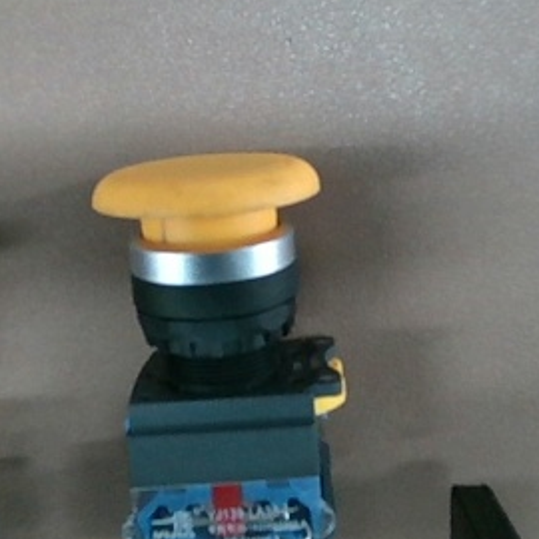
Input: Could you tell me how long the yellow button is in the real world?
(A) 3.6 centimetres (B) 7.1 centimetres
Output: A
